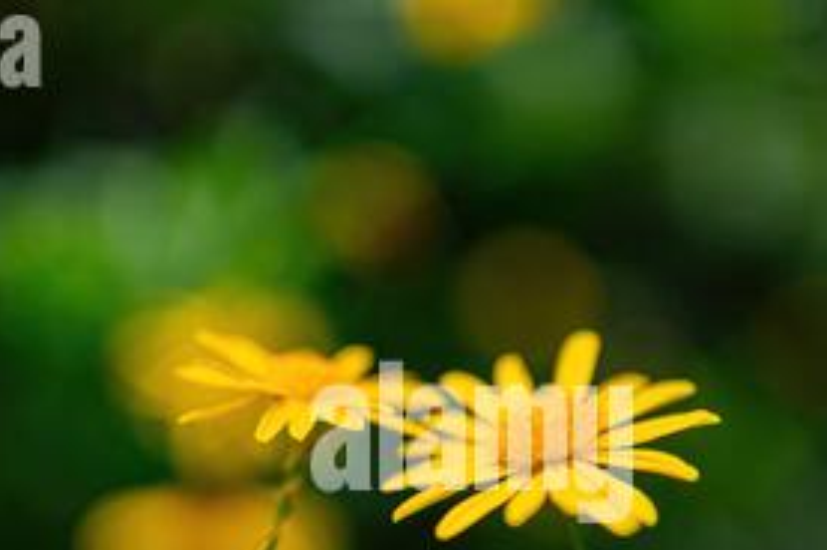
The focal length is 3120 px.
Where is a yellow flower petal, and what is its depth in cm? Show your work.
Position in the image: (655, 428)
Opposite edges: (598, 443), (718, 416)
Size in pixels = √((718 - 598)² + (443 - 416)²) = 123 px
Physical size ≈ 1.7 cm
Distance = focal length · physical size / size in pixels = 3120 · 1.7 / 123 = 43.1 cm
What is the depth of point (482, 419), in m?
0.435
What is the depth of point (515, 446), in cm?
42.7
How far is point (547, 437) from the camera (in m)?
0.428
